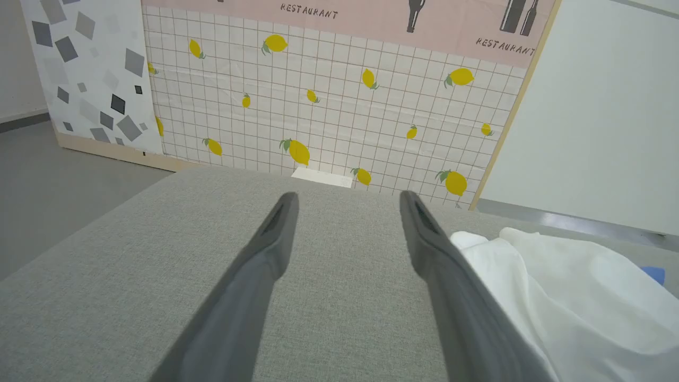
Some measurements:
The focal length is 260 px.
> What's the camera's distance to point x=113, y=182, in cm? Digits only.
104.1
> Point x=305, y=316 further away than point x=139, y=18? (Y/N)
N
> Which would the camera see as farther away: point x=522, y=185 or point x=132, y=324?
point x=522, y=185
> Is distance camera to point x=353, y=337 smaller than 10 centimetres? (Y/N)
N
